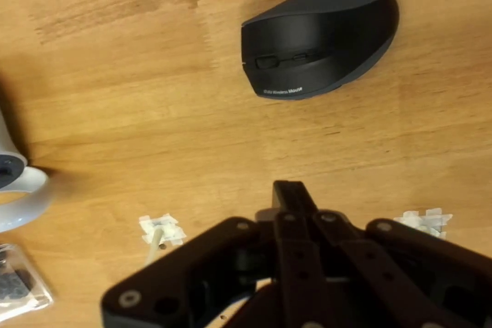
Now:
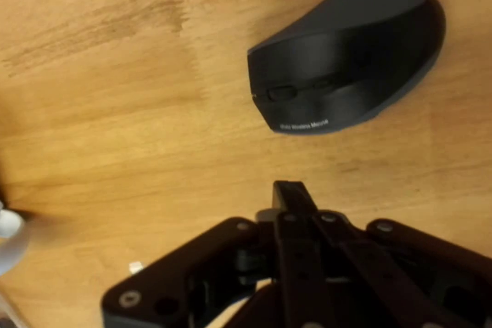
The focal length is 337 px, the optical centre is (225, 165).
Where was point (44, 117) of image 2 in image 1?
[71, 81]
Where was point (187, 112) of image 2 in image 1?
[197, 80]
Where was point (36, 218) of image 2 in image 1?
[58, 175]
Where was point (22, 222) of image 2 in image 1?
[46, 178]
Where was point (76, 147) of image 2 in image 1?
[97, 109]
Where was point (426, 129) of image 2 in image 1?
[395, 99]
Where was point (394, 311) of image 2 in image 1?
on the gripper
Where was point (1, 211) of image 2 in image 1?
[25, 167]
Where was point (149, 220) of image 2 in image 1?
[159, 177]
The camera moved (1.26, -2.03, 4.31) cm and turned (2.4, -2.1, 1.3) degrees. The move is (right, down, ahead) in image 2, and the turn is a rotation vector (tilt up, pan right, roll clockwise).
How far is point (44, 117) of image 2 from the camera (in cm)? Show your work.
Same point in image 1: (71, 81)
Lens distortion: small
Without the rotation = (71, 81) rotated by (-2.4, 2.1, -1.3) degrees = (85, 100)
Disparity in x = 85 − 44 = 41 px
Pixels from centre = 85 − 225 = -140 px
Depth = (focal length × move right − pixels from centre × move ahead) / disparity = (337 × 1.26 − (-140) × 4.31) / 41 = (424.62 − (-603.4)) / 41 = 1028.02 / 41 = 25.1 cm
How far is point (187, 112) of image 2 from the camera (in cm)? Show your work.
Same point in image 1: (197, 80)
Lens distortion: small
Without the rotation = (197, 80) rotated by (-2.4, 2.1, -1.3) degrees = (208, 96)
Disparity in x = 208 − 187 = 21 px
Pixels from centre = 208 − 225 = -17 px
Depth = (focal length × move right − pixels from centre × move ahead) / disparity = (337 × 1.26 − (-17) × 4.31) / 21 = (424.62 − (-73.27)) / 21 = 497.89 / 21 = 23.7 cm
